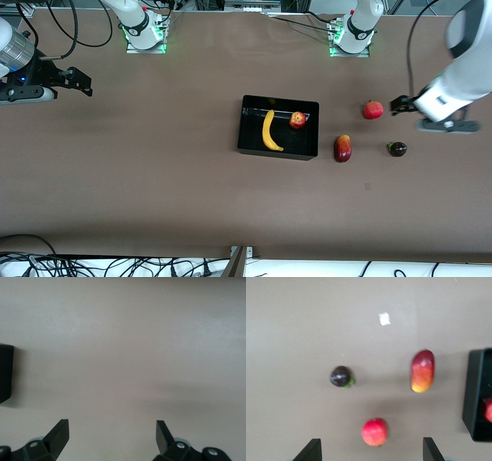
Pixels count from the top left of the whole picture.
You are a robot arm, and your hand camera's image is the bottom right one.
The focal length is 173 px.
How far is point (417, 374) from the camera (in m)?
0.461
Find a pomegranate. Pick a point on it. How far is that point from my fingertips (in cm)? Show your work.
Where the fingertips would meet: pixel (373, 441), depth ~ 16.4 cm
Pomegranate: pixel (375, 431), depth ~ 48.9 cm
Forward = object depth - fingertip depth = 48.9 - 16.4 = 32.5 cm
Right of the fingertips ~ -1.4 cm
Down from the fingertips ~ 9.3 cm
Total distance = sqrt(forward**2 + right**2 + down**2) = sqrt(32.5**2 + (-1.4)**2 + 9.3**2) = 33.8 cm
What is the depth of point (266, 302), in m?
0.509
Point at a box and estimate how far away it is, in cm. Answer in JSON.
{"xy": [472, 392], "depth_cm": 46.0}
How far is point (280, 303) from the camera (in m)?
0.506
